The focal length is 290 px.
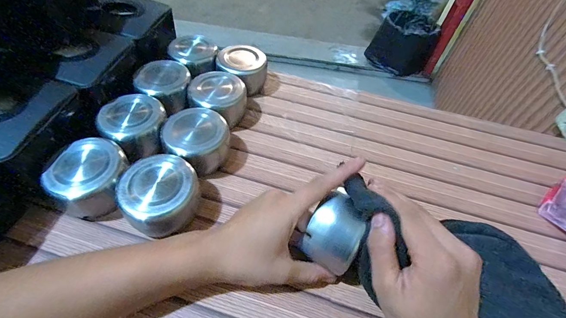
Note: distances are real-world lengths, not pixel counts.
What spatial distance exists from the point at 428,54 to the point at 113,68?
1.865 m

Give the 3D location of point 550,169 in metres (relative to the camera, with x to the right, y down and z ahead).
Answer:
(0.386, 0.015, 0.434)

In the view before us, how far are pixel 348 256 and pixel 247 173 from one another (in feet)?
0.573

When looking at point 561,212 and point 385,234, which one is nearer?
point 385,234

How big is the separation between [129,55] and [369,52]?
1.800m

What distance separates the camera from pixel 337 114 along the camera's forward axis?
1.540 ft

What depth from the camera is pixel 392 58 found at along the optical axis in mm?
1837

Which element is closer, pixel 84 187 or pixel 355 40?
pixel 84 187

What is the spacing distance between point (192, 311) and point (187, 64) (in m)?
0.358

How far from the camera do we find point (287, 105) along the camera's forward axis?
47.3 centimetres

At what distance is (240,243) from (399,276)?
0.437ft

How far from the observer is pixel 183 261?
9.83 inches

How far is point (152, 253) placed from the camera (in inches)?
10.08

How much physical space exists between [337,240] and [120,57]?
0.374m

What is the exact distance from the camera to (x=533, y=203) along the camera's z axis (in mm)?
398

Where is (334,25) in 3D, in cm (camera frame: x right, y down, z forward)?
(42.5, -110.8, 236.6)

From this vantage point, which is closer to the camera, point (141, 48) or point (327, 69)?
point (141, 48)

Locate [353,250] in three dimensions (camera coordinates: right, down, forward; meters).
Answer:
(0.062, 0.080, 0.260)

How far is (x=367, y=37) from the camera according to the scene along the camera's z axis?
2217 mm

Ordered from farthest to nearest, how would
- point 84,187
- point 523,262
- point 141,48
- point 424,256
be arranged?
point 141,48
point 523,262
point 84,187
point 424,256

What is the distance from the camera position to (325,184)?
0.861 feet

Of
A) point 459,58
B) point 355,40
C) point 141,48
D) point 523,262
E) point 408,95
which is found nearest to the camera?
point 523,262

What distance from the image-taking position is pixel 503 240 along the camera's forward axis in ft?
1.132
